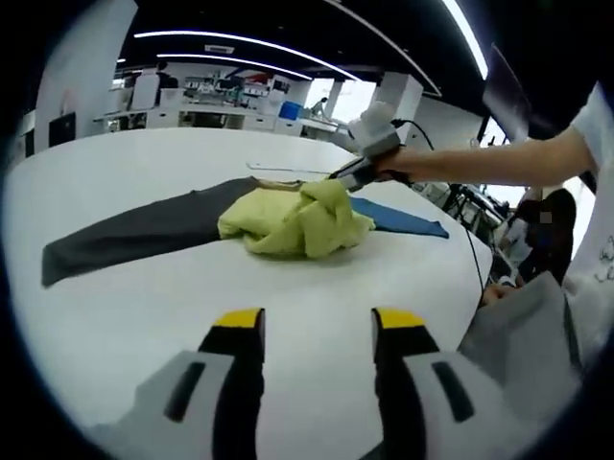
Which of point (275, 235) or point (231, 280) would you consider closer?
point (231, 280)

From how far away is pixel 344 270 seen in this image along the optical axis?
0.925 feet

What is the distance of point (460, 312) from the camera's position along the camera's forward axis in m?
0.26

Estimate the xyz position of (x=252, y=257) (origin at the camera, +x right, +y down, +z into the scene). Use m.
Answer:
(-0.082, 0.043, 0.251)

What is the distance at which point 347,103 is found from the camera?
18.285ft

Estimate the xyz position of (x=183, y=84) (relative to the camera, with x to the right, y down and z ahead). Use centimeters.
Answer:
(-391.3, -413.3, 393.5)

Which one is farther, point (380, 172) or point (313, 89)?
point (313, 89)

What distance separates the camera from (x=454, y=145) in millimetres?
3905

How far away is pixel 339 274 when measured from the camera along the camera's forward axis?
273 mm

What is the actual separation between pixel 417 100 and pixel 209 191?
5.37m

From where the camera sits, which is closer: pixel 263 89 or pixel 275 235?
pixel 275 235

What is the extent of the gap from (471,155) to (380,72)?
5592 millimetres

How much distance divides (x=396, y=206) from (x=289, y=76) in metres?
7.29

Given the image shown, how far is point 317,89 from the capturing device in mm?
6088

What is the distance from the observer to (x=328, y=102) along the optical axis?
19.232ft

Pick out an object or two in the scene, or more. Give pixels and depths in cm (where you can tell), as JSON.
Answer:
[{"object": "white table", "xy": [144, 316]}, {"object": "yellow-green garment", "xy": [293, 220], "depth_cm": 26.5}]

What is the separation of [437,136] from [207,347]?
18.791ft

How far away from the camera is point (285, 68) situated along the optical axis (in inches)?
209.06
